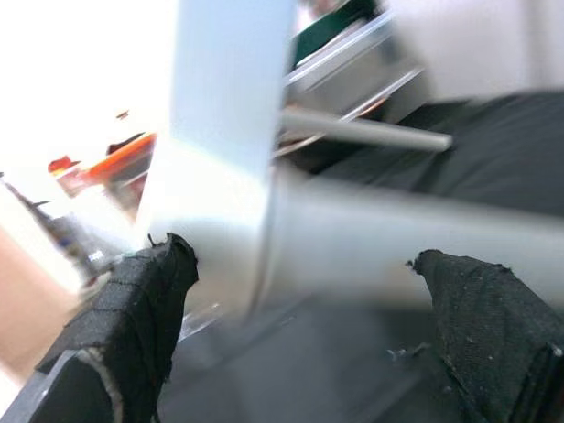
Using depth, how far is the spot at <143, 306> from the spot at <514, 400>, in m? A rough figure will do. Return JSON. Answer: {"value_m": 0.07}
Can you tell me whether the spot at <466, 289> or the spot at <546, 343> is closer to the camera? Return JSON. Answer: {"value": "spot at <546, 343>"}
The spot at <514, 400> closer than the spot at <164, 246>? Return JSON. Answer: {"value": true}
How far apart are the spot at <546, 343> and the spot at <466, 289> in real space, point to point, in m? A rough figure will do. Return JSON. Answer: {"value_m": 0.02}
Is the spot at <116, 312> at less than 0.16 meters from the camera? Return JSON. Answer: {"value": true}
